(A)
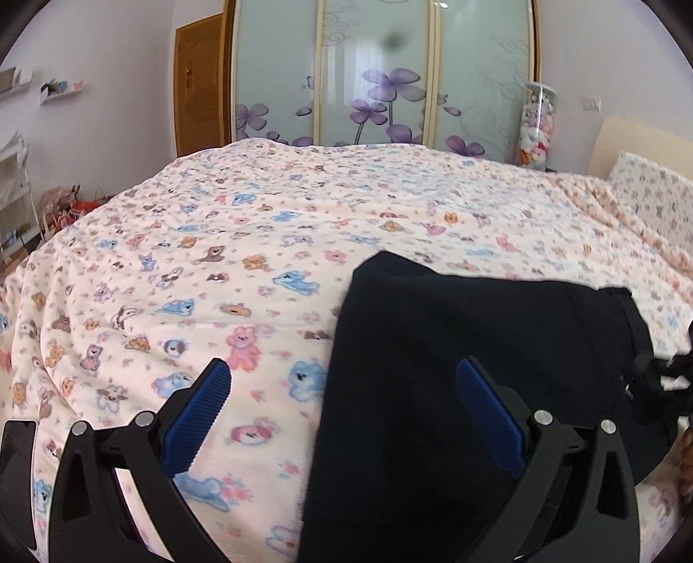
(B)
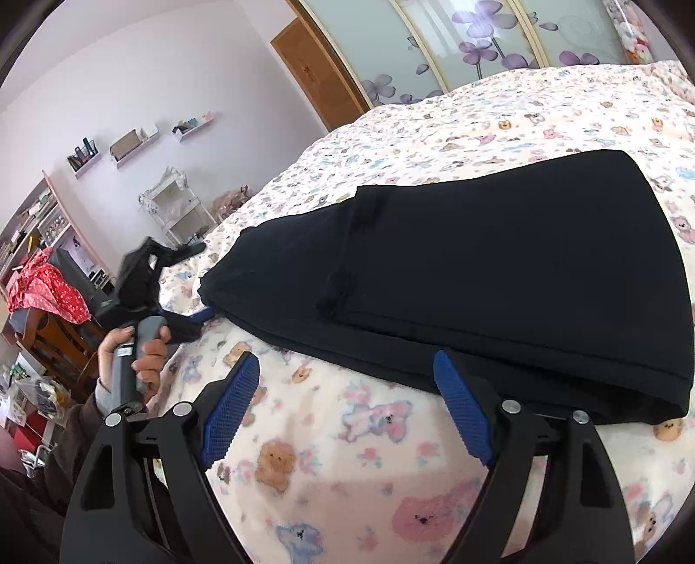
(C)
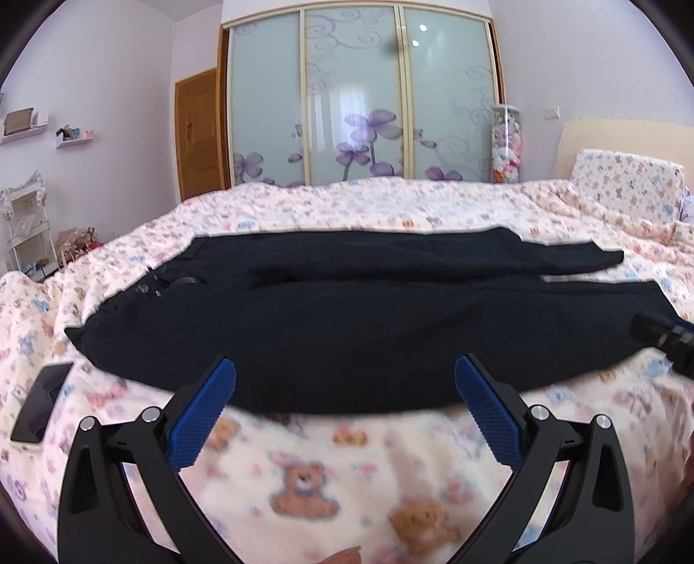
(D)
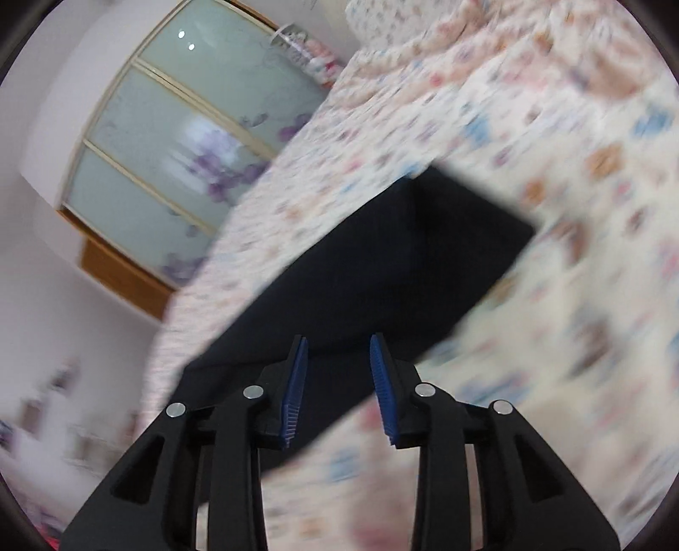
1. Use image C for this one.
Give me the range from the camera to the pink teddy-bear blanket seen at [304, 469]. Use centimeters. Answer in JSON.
{"result_cm": 11.9}
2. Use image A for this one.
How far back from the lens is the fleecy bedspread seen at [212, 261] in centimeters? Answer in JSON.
{"result_cm": 31.7}
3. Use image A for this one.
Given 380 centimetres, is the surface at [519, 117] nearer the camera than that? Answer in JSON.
{"result": true}
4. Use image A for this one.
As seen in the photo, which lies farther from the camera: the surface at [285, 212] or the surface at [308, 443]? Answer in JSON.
{"result": "surface at [285, 212]"}
